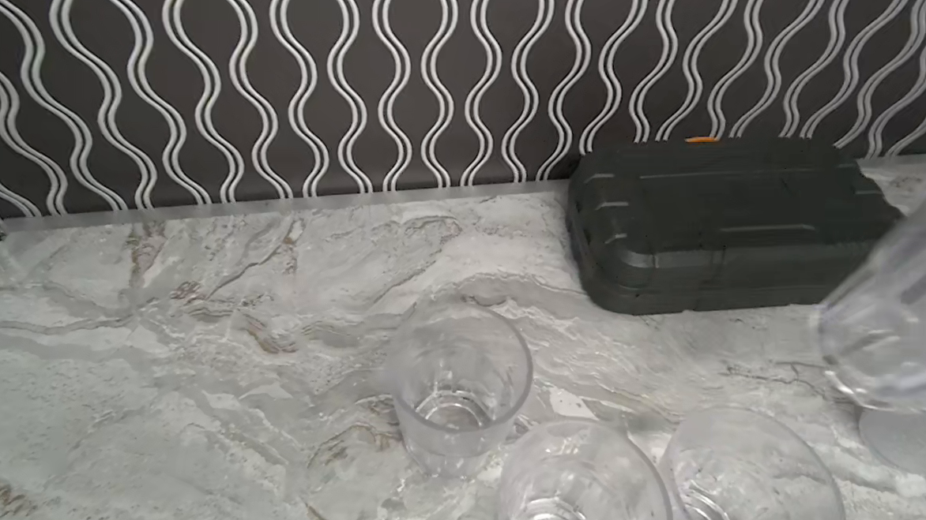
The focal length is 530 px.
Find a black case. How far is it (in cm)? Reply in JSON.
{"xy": [738, 222], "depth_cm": 40.9}
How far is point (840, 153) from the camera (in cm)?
46.2
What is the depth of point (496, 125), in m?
0.519
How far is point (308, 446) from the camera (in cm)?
36.9
